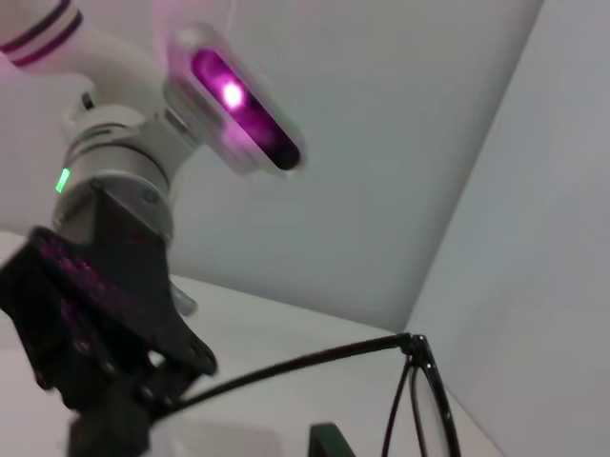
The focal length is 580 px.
| depth of pixel (x=324, y=151) (millimeters) | 795 |
| depth of pixel (x=234, y=307) (millimeters) | 783 |
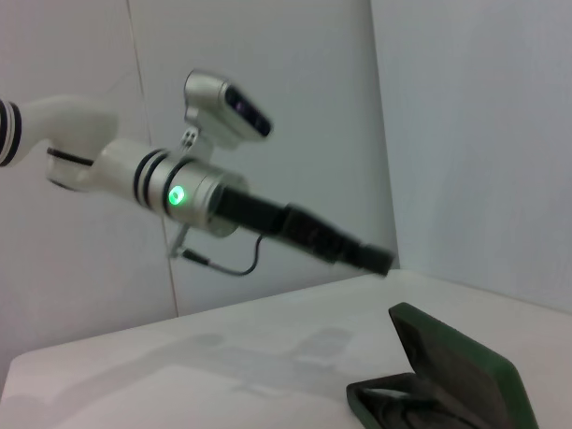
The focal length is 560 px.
| depth of the case at (x=470, y=376) (millimeters) | 371 |
| depth of pixel (x=6, y=283) (millimeters) | 761 |
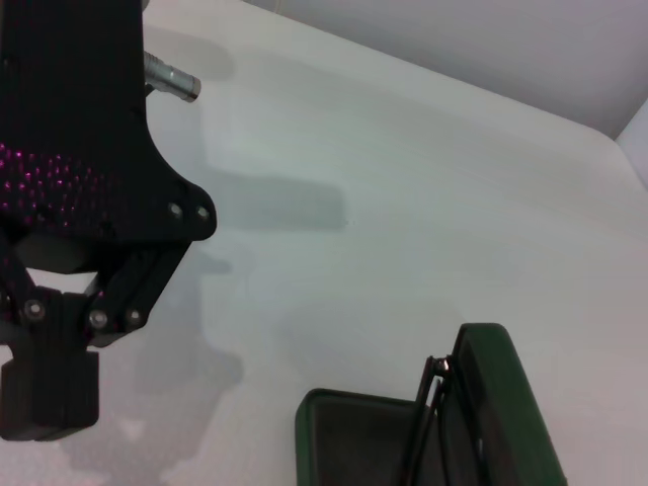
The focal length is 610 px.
| depth of pixel (x=181, y=430) (millimeters) | 277 |
| depth of pixel (x=136, y=344) (millimeters) | 299 |
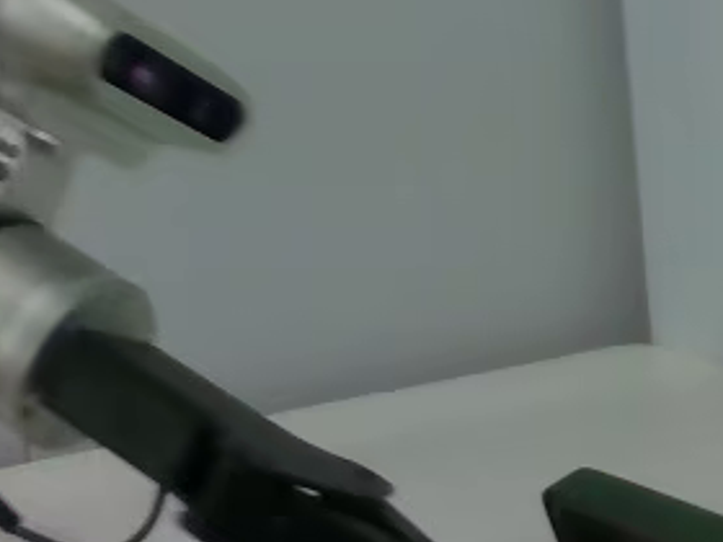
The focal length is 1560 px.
| depth of pixel (x=163, y=207) (millimeters) | 875 |
| depth of pixel (x=478, y=486) (millimeters) | 754 |
